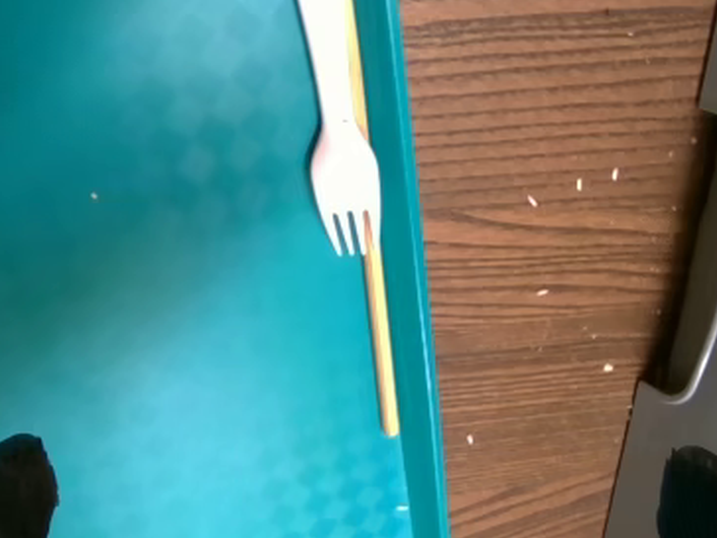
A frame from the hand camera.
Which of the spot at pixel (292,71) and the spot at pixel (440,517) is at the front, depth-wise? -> the spot at pixel (292,71)
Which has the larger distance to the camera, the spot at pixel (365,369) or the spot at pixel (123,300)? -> the spot at pixel (365,369)
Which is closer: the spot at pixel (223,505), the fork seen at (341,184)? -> the fork seen at (341,184)
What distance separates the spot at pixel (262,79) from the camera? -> 9.1 inches
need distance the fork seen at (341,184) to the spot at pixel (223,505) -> 6.3 inches
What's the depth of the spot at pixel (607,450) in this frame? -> 14.9 inches
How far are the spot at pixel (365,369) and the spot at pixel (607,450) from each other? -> 7.0 inches
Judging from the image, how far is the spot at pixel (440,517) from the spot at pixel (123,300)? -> 7.6 inches
